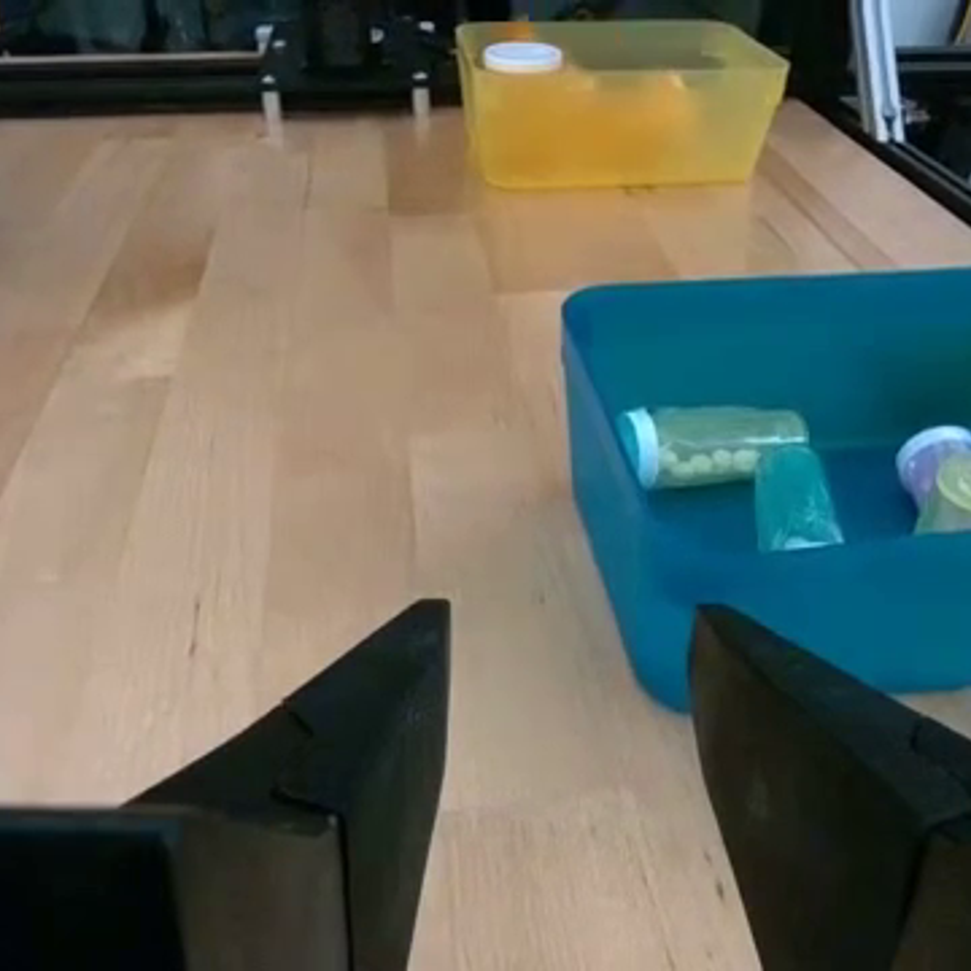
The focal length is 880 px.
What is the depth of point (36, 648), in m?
0.25
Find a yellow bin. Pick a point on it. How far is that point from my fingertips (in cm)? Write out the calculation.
Where the fingertips would meet: pixel (574, 647), depth ≈ 11.0 cm
Yellow bin: pixel (613, 103), depth ≈ 49.4 cm
Forward = object depth - fingertip depth = 49.4 - 11.0 = 38.4 cm
Right of the fingertips ≈ 5.8 cm
Down from the fingertips ≈ -24.1 cm
Distance = √(forward² + right² + down²) = √(38.4² + 5.8² + (-24.1)²) = 45.7 cm
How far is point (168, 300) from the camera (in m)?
0.41
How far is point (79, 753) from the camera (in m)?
0.22
